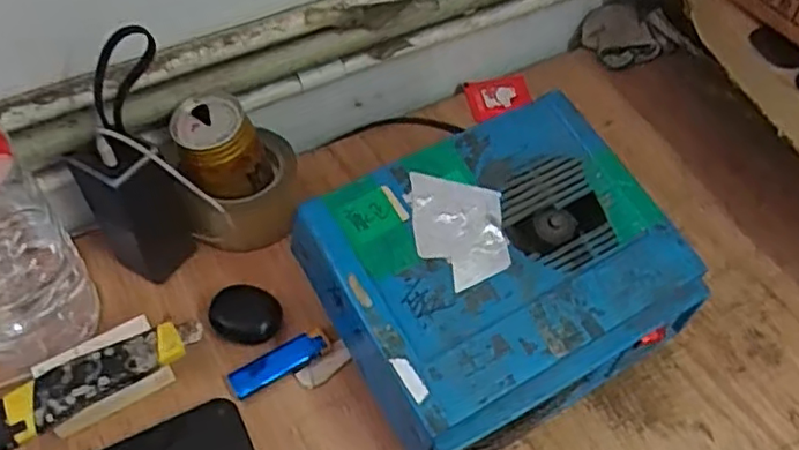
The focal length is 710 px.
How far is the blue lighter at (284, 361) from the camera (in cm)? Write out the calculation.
Opposite edges: (230, 390), (326, 337)
Physical size ~ 8.6 cm
Size in pixels = sqrt((326 - 230)**2 + (390 - 337)**2) = 110 px
Distance from the camera = focal length * physical size / size in pixels = 710 * 8.6 / 110 = 55.5 cm
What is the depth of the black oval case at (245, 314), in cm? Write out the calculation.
Opposite edges: (207, 314), (283, 314)
Physical size ~ 6.1 cm
Size in pixels = 283 - 207 = 76 px
Distance from the camera = focal length * physical size / size in pixels = 710 * 6.1 / 76 = 57.0 cm
